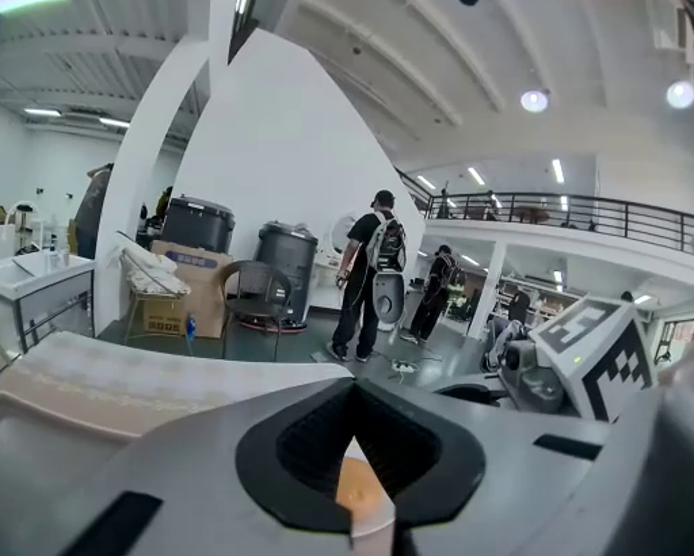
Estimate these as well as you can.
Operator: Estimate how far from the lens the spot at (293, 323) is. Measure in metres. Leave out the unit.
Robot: 1.98
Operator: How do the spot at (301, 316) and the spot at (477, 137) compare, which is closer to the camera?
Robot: spot at (301, 316)
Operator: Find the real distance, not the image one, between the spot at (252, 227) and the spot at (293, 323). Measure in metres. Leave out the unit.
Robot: 1.20
